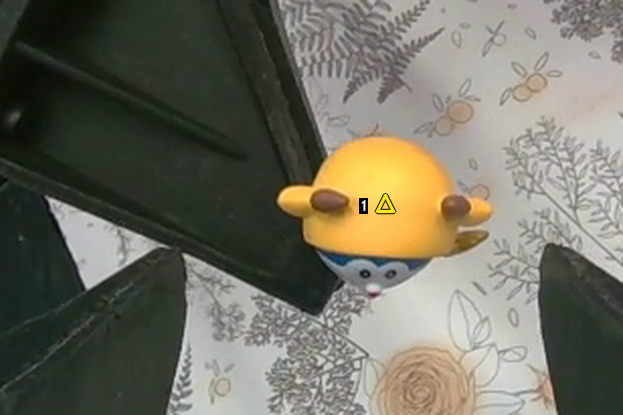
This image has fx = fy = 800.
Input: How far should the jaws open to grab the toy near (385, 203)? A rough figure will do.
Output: around 3 centimeters
